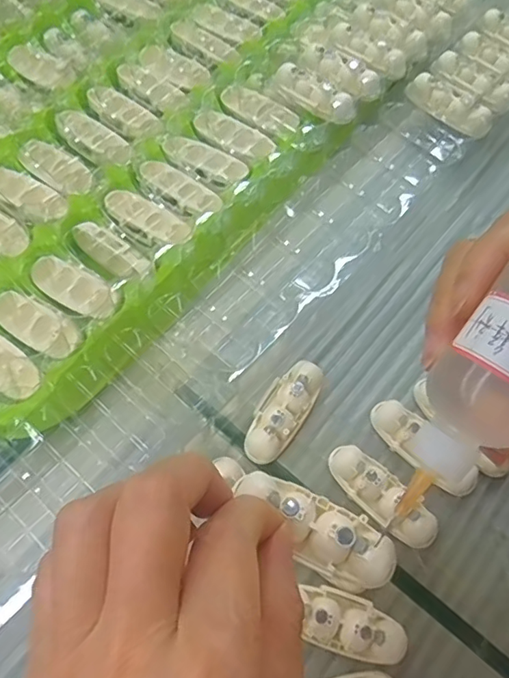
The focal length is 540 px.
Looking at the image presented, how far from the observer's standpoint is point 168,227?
1.100 ft

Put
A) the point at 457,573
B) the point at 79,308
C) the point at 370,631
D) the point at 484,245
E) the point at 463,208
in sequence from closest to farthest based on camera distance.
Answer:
the point at 484,245 < the point at 370,631 < the point at 457,573 < the point at 79,308 < the point at 463,208

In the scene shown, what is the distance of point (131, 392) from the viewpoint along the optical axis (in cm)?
28.3

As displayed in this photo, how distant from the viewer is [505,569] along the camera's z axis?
0.896 ft

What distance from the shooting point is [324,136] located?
357 millimetres

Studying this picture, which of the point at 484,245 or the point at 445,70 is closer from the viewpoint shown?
the point at 484,245

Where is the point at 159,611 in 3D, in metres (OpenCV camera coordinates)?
(-0.023, 0.065, 0.128)

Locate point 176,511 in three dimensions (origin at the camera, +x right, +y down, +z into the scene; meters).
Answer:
(-0.021, 0.045, 0.141)

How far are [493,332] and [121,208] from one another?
0.251 meters

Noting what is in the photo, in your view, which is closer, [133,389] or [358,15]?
[133,389]

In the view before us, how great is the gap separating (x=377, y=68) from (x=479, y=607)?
34.7cm

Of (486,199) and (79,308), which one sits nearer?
(79,308)

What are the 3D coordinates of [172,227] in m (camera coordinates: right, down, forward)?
(-0.051, -0.069, 0.335)

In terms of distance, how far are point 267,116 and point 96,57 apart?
0.470 ft

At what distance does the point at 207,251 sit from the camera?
313mm

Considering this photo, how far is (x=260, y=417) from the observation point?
0.967 ft

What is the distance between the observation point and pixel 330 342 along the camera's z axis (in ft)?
1.063

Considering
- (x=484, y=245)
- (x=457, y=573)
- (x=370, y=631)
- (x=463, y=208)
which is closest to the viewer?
(x=484, y=245)

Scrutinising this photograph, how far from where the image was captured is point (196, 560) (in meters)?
0.144

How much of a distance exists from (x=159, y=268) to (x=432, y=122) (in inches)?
8.68

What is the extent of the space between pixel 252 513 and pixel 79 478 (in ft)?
0.419

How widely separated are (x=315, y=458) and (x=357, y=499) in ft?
0.103

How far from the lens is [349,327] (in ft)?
1.076
